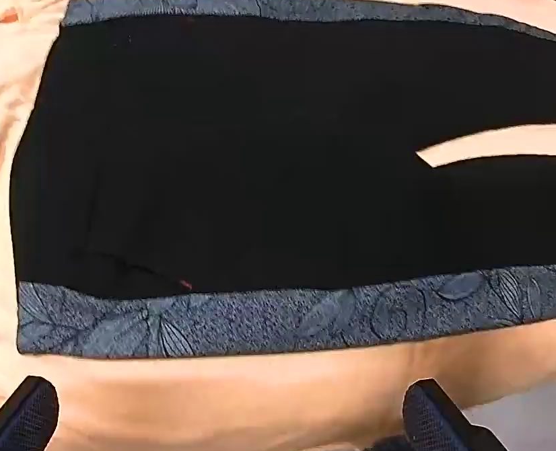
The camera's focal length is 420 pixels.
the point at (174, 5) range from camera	377 millimeters.
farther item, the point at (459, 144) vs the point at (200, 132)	The point at (459, 144).
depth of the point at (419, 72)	391 millimeters.
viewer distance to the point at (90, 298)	270 millimeters.
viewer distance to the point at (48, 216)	278 millimeters.
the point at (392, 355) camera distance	319 millimeters.
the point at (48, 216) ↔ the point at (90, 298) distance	72 millimeters.
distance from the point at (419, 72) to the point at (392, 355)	275 millimeters.
